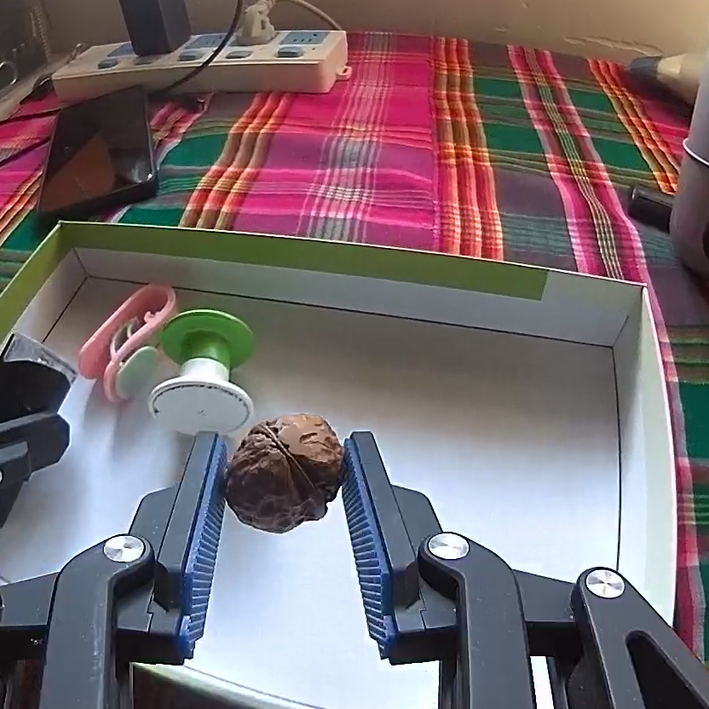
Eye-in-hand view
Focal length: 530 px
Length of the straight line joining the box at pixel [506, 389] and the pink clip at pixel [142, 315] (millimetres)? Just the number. 142
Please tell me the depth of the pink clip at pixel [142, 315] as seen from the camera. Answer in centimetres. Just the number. 20.5
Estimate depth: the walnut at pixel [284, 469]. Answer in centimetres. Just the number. 10.4
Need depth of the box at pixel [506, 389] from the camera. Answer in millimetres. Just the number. 174
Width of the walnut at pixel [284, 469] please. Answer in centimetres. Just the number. 2.4
